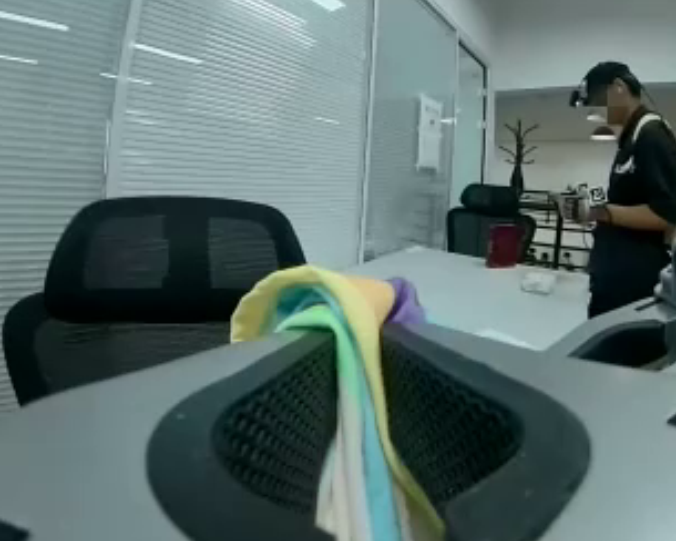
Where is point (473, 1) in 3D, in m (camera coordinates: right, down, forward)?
(1.150, -2.146, 2.017)

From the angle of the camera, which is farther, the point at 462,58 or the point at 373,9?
the point at 462,58

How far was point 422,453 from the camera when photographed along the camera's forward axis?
0.094 m

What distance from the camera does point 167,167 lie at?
83.2 cm

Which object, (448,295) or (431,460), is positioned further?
(448,295)

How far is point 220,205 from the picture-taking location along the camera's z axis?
45.3 cm

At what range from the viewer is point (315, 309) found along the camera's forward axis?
0.113m

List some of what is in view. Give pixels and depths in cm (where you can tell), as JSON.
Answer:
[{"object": "chair", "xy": [158, 276], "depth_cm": 43.3}, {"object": "cloth", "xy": [360, 482]}]

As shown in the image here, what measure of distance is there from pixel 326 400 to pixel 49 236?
0.880m

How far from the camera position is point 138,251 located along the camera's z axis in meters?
0.415

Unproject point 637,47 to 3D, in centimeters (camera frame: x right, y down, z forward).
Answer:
(268.2, -172.4, 185.6)

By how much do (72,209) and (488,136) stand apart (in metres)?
3.069

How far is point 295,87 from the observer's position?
3.472 ft

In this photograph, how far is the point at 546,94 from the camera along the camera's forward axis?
2.552m

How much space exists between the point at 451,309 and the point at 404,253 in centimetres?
70.2

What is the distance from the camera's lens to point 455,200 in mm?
2362

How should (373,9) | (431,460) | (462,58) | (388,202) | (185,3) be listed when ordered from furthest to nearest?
(462,58)
(388,202)
(373,9)
(185,3)
(431,460)

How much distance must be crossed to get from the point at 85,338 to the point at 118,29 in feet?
2.391
